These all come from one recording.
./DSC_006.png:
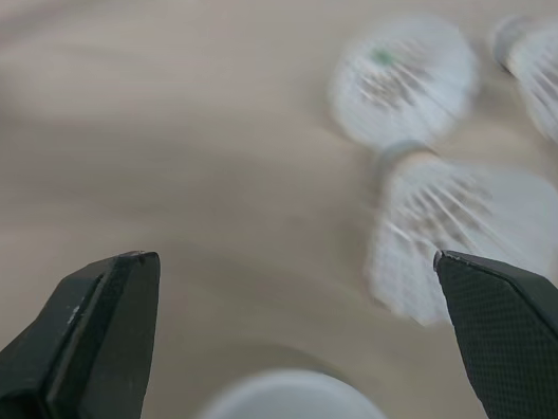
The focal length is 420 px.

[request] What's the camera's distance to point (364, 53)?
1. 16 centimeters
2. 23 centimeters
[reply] 2
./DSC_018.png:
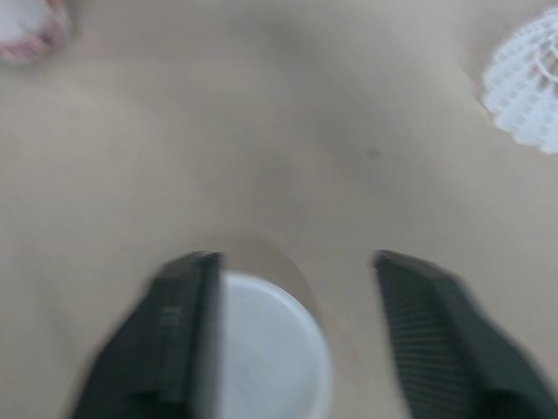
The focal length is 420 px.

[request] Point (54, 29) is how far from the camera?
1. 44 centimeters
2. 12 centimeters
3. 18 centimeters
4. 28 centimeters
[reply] 3
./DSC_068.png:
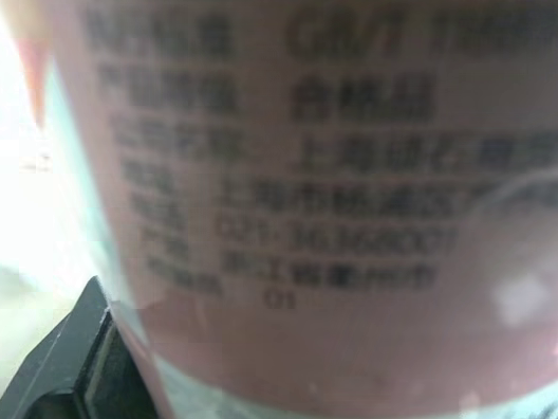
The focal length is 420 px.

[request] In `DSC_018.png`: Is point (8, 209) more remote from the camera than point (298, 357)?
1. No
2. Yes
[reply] 2
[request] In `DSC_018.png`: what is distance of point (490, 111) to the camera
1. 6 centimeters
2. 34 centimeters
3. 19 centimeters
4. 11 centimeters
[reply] 3
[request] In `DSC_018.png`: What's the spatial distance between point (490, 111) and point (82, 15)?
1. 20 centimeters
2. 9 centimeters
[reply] 1
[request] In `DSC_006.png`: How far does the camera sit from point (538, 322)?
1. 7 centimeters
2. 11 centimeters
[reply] 1
